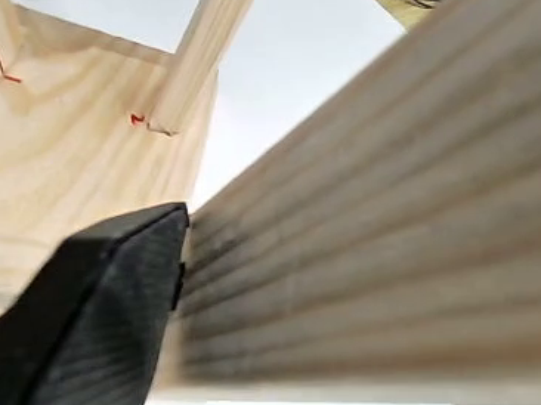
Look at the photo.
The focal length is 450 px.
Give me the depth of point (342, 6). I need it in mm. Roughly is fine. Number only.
393
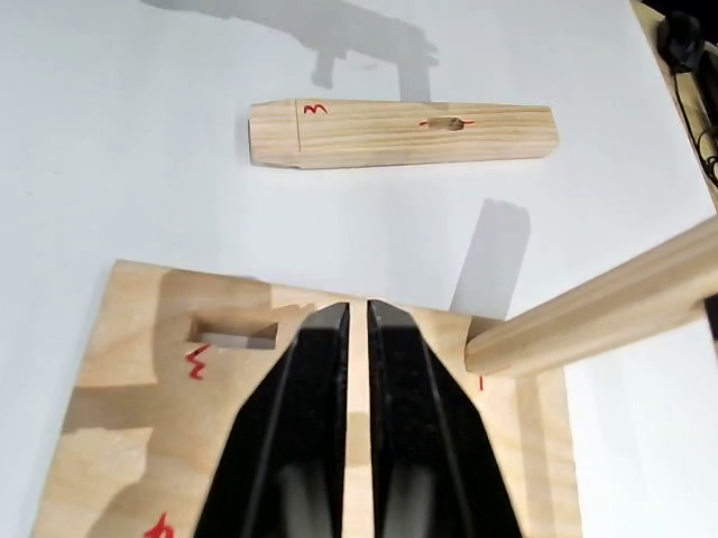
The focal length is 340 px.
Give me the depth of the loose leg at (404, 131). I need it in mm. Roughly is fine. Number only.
221
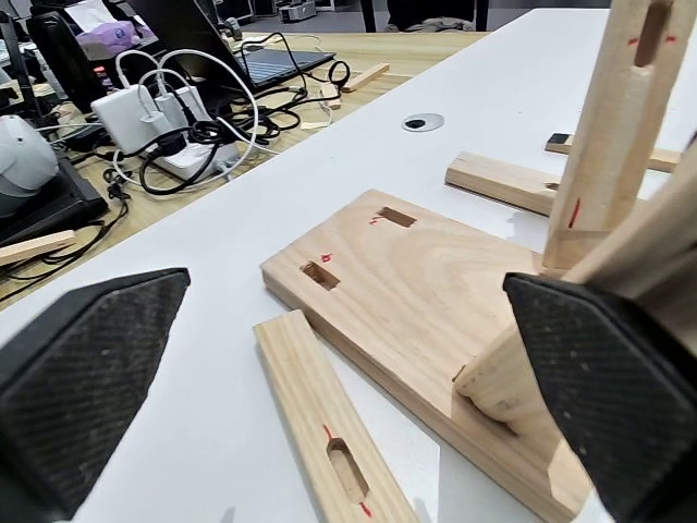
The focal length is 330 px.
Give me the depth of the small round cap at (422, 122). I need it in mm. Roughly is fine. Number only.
492
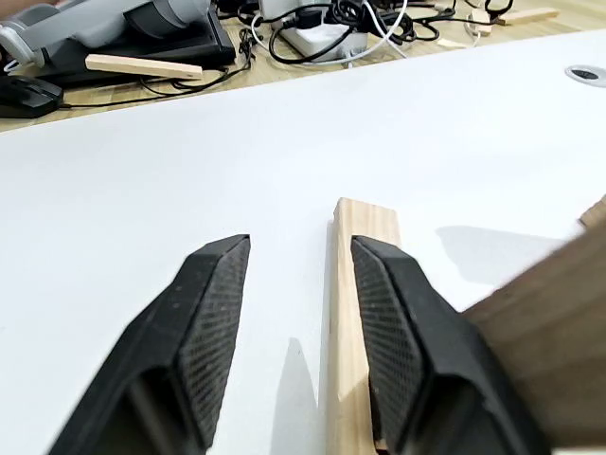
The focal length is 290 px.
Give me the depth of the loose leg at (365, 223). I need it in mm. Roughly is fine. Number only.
170
